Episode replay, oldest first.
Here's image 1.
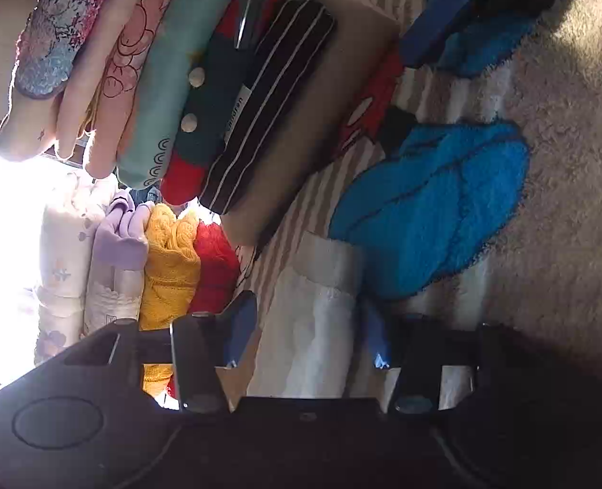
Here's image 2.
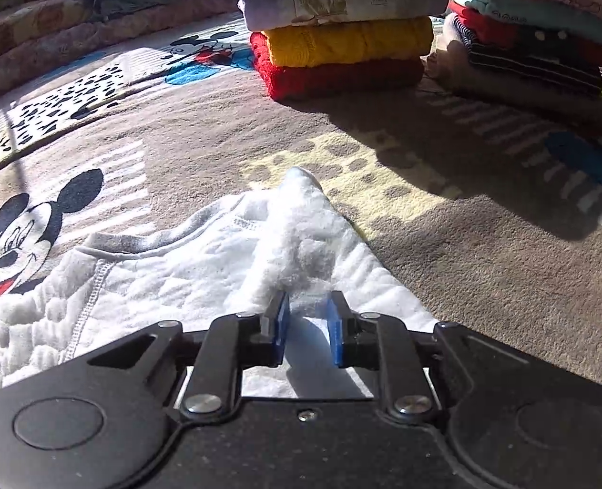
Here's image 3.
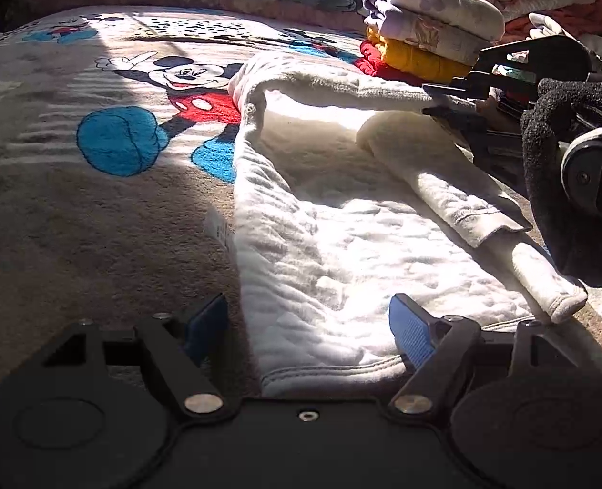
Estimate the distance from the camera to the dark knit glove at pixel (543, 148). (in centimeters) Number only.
12.6
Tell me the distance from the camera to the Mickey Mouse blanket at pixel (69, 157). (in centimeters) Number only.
22.2
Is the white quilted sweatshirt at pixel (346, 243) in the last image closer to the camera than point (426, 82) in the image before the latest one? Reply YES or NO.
YES
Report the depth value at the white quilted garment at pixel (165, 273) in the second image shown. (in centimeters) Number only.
20.9
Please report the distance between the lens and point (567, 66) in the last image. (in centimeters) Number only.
16.5
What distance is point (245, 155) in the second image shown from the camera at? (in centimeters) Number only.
31.8
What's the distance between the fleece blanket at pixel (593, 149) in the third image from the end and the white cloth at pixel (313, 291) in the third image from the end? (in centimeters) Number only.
13.8
